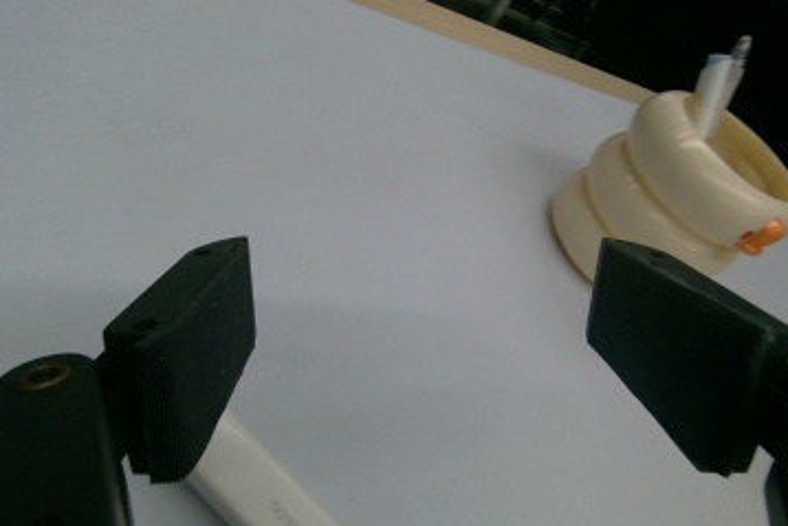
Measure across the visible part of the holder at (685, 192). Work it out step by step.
Physical size ≈ 13.3 cm
Opposite edges: (568, 258), (761, 140)
Size in the image = √((761 - 568)² + (258 - 140)²) = 226 px
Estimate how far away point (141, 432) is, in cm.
6.9
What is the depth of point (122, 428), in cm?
6.8
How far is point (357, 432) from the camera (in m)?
0.178
